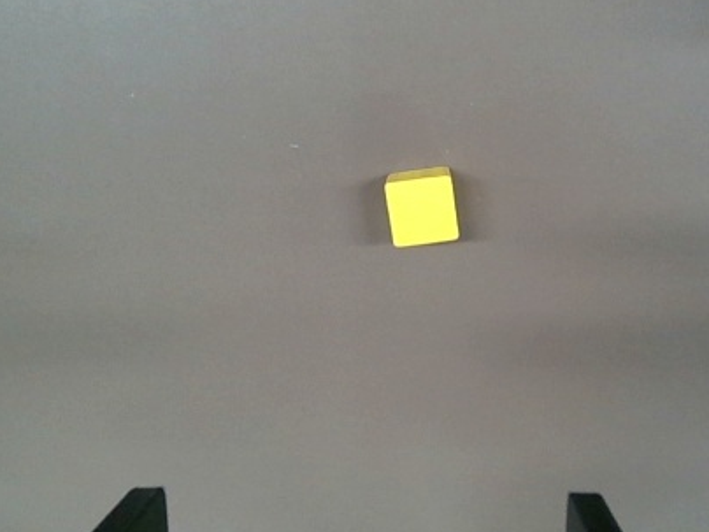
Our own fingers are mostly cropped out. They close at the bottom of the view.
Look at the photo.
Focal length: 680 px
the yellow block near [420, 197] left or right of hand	Right.
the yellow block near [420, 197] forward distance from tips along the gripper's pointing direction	345 millimetres.
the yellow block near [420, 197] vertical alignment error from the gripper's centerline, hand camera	Up by 68 millimetres.
